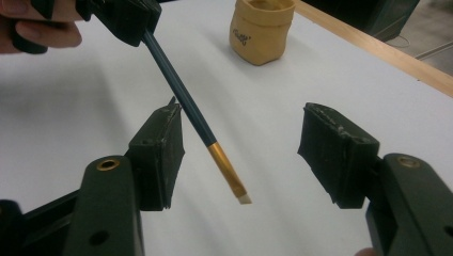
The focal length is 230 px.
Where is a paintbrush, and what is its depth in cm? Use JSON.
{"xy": [178, 88], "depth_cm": 13.1}
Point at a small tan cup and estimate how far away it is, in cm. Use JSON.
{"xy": [262, 19], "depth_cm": 27.8}
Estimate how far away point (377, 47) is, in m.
0.417
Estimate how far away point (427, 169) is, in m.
0.070
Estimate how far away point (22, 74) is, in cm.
29.3
